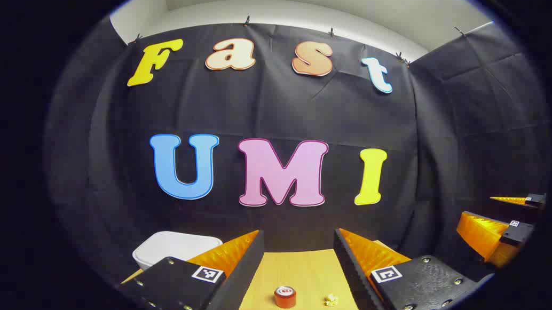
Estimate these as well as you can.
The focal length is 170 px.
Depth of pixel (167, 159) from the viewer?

That's 63.5 centimetres.

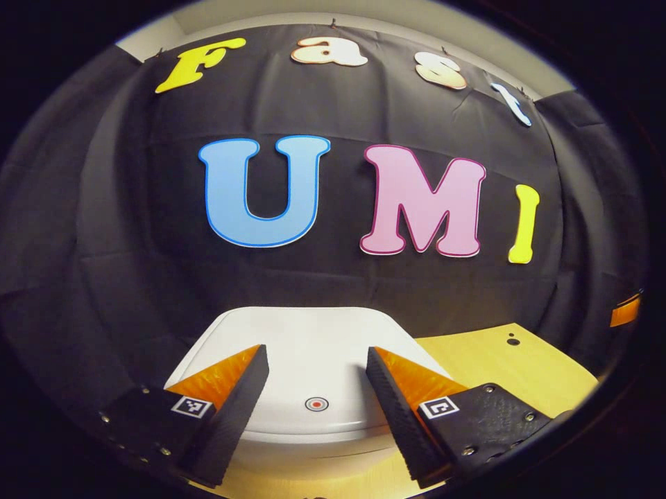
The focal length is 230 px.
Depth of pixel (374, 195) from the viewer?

That's 52.5 centimetres.

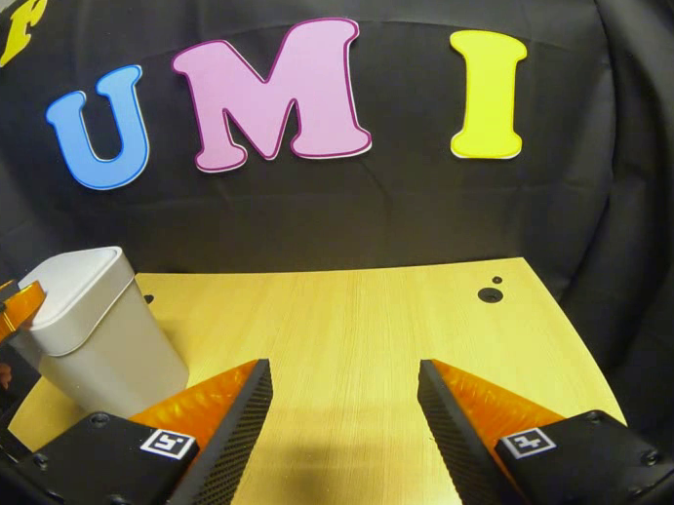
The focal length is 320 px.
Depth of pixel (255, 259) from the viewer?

That's 76.0 centimetres.

